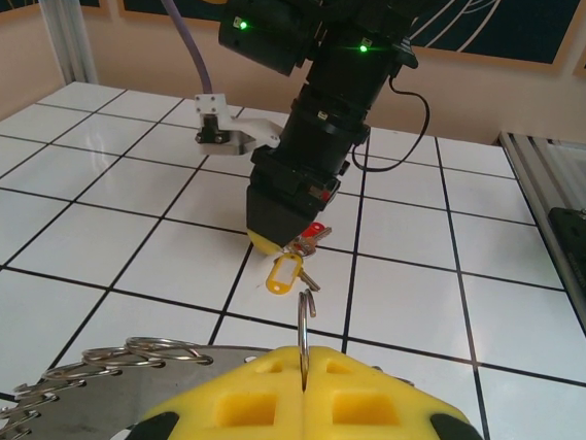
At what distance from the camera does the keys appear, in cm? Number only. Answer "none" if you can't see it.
37.8
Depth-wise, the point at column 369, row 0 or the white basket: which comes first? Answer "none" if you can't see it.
none
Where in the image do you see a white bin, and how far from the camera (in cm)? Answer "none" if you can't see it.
none
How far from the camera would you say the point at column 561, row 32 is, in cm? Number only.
54.8
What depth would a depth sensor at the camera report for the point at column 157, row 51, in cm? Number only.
68.3
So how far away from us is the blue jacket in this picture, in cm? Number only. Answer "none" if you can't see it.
none
